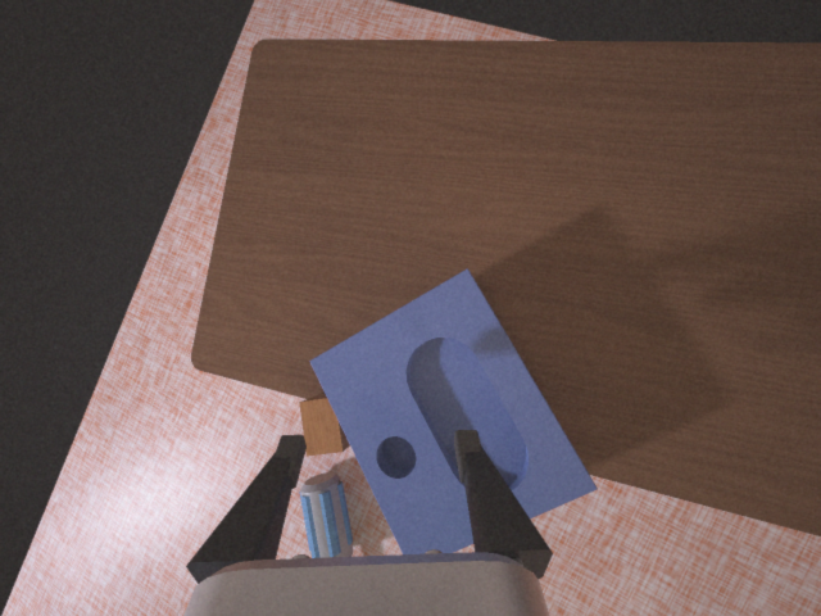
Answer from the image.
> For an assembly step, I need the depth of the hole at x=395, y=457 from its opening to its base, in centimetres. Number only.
1
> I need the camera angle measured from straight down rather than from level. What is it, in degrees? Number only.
13
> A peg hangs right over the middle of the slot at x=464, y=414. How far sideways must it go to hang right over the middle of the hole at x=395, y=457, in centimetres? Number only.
4
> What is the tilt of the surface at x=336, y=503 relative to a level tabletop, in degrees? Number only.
68
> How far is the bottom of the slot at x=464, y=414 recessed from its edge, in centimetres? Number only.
1
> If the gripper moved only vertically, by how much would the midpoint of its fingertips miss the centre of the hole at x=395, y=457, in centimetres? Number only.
2
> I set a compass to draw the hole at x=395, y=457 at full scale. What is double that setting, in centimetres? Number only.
2
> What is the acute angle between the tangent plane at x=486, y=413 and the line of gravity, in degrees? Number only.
90
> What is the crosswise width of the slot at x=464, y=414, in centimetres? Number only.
4
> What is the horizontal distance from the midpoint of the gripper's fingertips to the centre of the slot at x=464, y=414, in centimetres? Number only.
3
